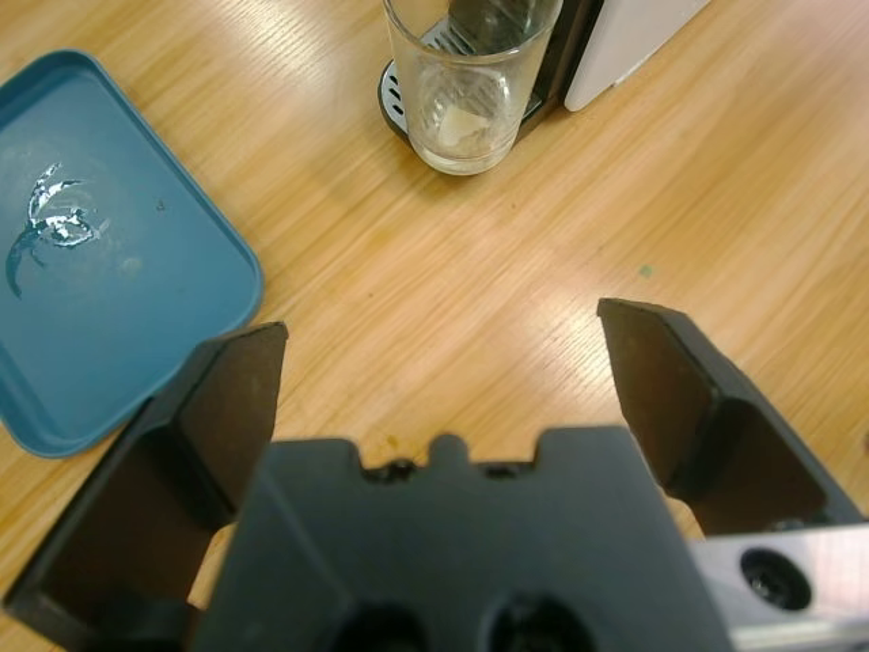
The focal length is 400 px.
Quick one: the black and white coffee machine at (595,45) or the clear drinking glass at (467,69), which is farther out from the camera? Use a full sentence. Of the clear drinking glass at (467,69) and the black and white coffee machine at (595,45), the one farther from the camera is the black and white coffee machine.
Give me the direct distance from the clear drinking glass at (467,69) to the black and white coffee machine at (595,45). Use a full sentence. The actual distance between the clear drinking glass at (467,69) and the black and white coffee machine at (595,45) is close to 0.096m.
